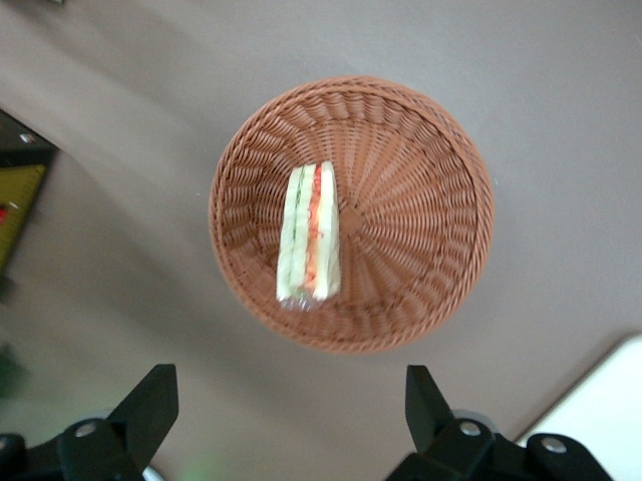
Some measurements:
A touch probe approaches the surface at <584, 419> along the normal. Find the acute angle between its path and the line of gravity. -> 1 degree
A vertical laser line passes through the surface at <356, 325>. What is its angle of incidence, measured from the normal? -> 54 degrees
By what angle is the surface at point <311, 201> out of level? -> 42 degrees
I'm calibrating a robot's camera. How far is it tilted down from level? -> 73 degrees
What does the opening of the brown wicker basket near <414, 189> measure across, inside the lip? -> 0.28 m
